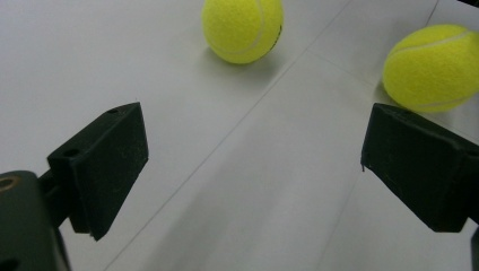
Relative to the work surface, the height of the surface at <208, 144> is 0 centimeters.
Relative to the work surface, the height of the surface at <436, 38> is 6 centimeters.
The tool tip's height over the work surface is 6 centimeters.
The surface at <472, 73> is 5 centimeters above the work surface.
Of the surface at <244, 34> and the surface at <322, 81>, the surface at <244, 34> is higher.
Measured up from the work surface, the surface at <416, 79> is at 4 centimeters.
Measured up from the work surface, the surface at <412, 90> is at 3 centimeters.
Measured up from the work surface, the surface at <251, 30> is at 5 centimeters.
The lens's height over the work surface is 15 centimeters.
